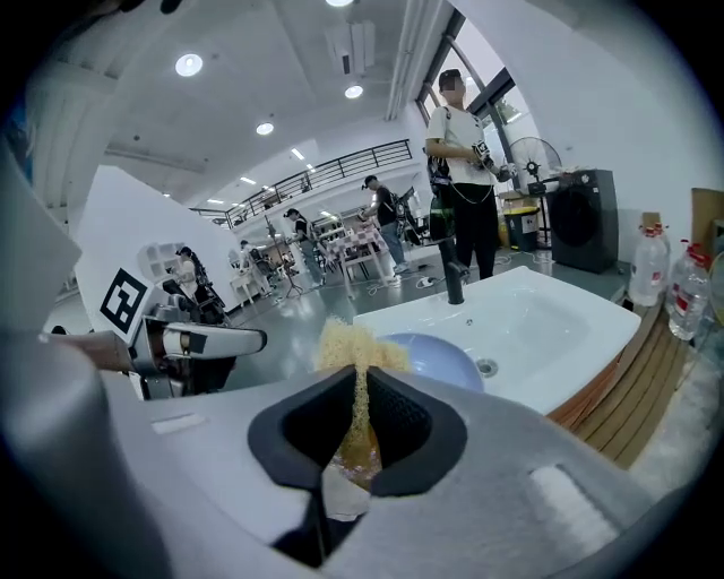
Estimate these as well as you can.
[request] What's the camera's distance to point (304, 356)? Answer in a sentence.
[reply] I'd say 1.37 meters.
[request] Could you estimate how far the sponge @ (353, 346) is from the camera? Tell me briefly.
[reply] 0.11 meters or so.
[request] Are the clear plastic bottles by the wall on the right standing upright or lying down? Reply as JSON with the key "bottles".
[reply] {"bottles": "upright"}
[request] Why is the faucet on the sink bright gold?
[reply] It isn't gold; it's black.
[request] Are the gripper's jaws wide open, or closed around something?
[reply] Closed around something
